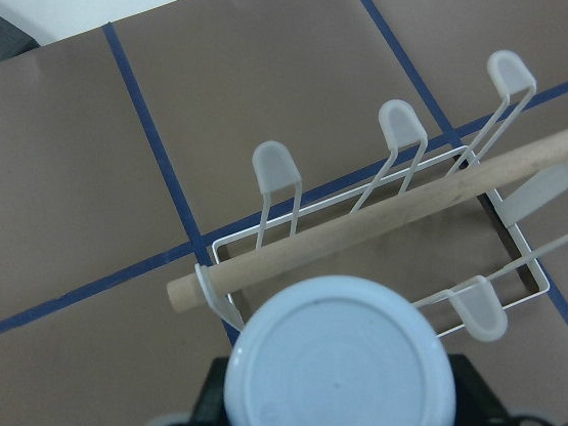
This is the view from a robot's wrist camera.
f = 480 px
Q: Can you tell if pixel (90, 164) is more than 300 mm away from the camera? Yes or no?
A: yes
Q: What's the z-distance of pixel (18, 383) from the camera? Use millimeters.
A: The depth is 354 mm.
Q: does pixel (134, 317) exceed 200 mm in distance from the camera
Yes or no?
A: yes
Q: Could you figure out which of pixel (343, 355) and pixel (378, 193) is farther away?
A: It would be pixel (378, 193).
